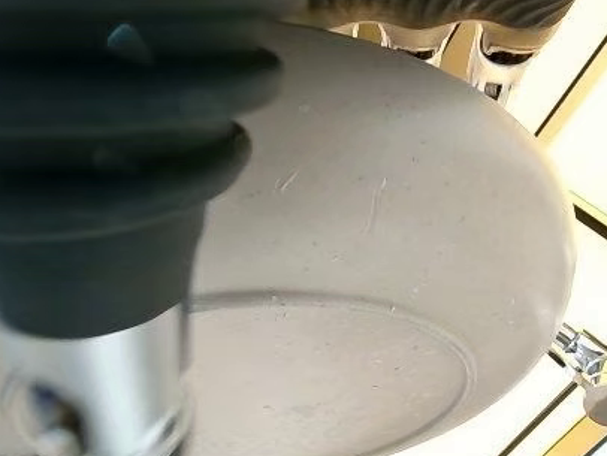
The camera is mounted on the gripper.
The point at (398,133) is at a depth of 8.7 centimeters.
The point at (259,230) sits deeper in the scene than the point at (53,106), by 3.9 centimeters.
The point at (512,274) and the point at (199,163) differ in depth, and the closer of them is the point at (199,163).
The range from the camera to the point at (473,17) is 8.2 centimeters.
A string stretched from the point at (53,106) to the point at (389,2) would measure 5.3 centimeters.
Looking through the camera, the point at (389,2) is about 7.9 centimeters away.
